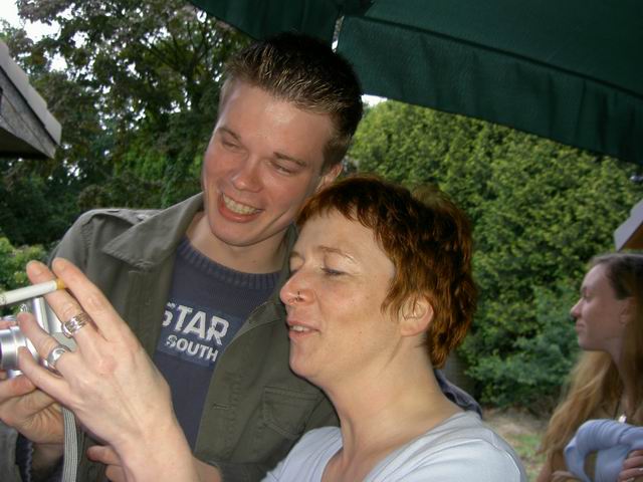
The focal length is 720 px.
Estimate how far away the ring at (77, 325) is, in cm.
56.5
